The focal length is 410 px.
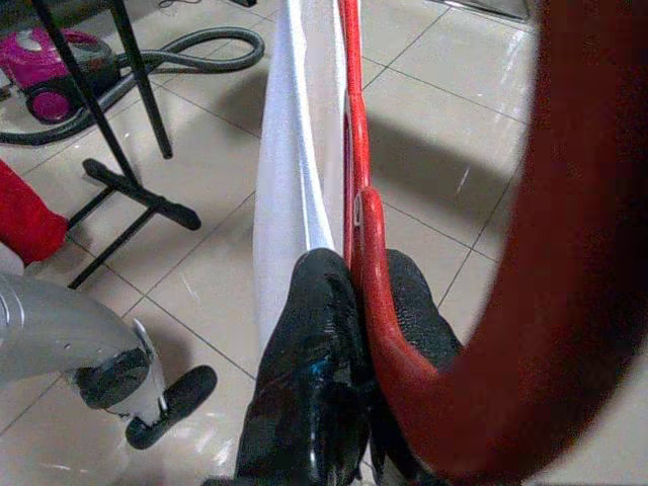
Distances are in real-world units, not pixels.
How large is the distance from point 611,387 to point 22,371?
0.46m

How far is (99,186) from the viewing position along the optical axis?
1.09 meters

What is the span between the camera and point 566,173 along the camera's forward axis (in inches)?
2.40

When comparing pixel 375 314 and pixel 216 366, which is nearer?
pixel 375 314

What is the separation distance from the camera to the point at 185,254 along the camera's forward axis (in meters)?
0.97

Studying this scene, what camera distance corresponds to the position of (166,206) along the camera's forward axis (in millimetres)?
1019

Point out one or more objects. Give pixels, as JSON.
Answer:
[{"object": "red hanger", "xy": [370, 274]}, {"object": "pink vacuum cleaner", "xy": [51, 76]}]

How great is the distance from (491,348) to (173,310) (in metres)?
0.91

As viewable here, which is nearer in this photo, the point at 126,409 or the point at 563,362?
the point at 563,362

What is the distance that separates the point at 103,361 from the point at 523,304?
1.679ft

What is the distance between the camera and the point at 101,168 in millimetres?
1078

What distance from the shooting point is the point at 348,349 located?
6.6 cm

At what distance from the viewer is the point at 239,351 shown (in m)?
0.84

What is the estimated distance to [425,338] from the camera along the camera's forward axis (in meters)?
0.07

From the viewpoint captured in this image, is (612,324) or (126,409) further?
(126,409)

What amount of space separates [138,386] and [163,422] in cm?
23.7

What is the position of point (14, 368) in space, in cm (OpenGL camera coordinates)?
(-27.8, -11.6, -36.1)

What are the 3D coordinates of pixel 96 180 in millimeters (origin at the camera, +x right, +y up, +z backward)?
(-627, 161, -1107)
